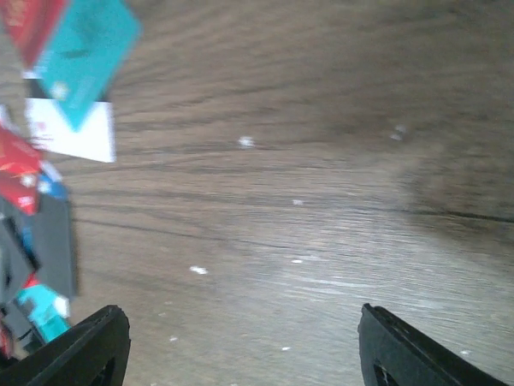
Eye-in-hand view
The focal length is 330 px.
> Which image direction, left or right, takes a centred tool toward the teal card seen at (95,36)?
left
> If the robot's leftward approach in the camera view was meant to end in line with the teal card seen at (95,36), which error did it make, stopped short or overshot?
stopped short
